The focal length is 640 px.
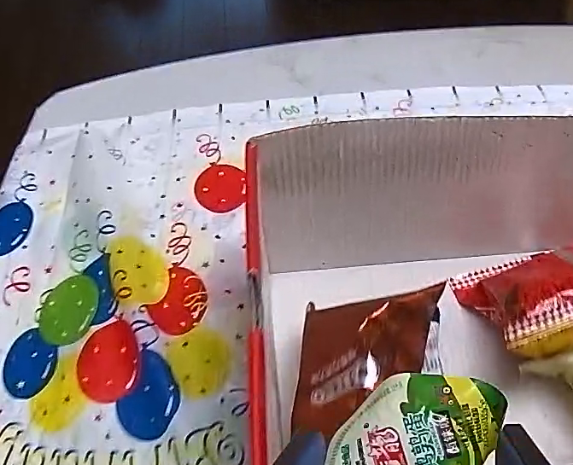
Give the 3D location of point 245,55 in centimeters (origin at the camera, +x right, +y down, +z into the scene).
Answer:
(-4.1, -16.1, 56.9)

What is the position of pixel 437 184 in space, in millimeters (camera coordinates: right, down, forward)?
(84, -27, 352)

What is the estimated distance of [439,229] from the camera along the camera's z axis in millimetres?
376

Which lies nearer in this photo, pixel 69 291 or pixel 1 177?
pixel 69 291

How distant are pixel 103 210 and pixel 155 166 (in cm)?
6.4

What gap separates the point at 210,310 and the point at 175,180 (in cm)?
12.1

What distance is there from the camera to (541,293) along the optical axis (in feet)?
0.987

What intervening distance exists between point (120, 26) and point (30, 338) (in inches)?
76.49

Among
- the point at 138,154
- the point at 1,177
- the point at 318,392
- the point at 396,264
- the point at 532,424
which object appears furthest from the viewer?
the point at 1,177

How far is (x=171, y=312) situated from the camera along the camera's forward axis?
1.265 ft

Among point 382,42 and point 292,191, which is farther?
point 382,42

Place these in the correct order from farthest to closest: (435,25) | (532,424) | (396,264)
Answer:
(435,25), (396,264), (532,424)

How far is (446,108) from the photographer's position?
49.8 centimetres

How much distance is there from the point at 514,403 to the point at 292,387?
0.402ft

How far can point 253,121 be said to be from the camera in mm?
501

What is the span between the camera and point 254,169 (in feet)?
1.028

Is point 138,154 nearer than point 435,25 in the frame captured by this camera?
Yes

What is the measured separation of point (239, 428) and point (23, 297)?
0.593 ft

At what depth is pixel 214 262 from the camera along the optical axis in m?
0.409

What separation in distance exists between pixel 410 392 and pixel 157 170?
0.356 m

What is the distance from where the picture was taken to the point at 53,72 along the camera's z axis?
6.416ft

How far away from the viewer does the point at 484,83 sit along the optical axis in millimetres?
519

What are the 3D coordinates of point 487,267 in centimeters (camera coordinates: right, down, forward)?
(12.6, 2.1, 38.8)
